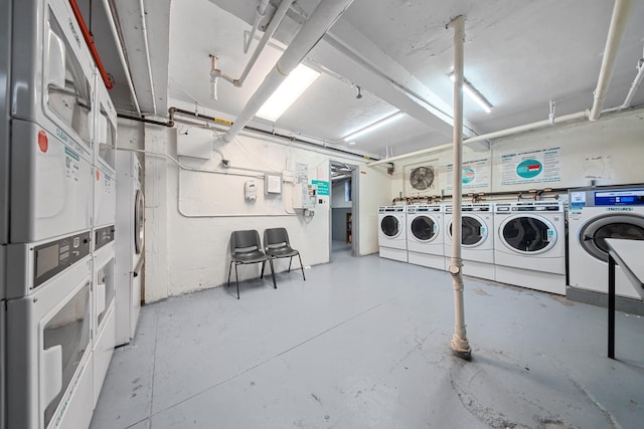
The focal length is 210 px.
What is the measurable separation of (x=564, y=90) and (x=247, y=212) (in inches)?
160

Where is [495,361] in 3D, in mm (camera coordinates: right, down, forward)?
(1168, 989, 1404)

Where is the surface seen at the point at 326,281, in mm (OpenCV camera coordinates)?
(65, 963, 2980)

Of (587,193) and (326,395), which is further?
(587,193)

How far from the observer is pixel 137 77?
170cm

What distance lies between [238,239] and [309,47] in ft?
7.72

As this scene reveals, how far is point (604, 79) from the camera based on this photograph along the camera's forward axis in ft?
5.32

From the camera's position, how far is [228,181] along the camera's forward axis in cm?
287

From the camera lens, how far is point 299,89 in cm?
225

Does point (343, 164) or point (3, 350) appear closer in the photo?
point (3, 350)

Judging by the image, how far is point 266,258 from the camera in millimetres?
2662

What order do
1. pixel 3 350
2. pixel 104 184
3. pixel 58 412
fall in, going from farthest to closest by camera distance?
1. pixel 104 184
2. pixel 58 412
3. pixel 3 350

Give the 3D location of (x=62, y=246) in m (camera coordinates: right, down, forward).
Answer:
(-0.87, 0.11, 0.70)

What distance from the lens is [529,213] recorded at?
104 inches

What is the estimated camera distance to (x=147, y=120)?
2264mm

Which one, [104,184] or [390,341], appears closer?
[104,184]

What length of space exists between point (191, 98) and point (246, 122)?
84 cm

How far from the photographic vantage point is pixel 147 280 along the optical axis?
2312 millimetres

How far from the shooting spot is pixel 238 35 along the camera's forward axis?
1600 millimetres

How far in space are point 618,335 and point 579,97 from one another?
2515 millimetres

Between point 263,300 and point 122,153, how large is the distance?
1.84 meters

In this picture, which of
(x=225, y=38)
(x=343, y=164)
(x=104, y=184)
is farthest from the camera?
(x=343, y=164)

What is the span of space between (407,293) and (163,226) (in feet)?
9.74
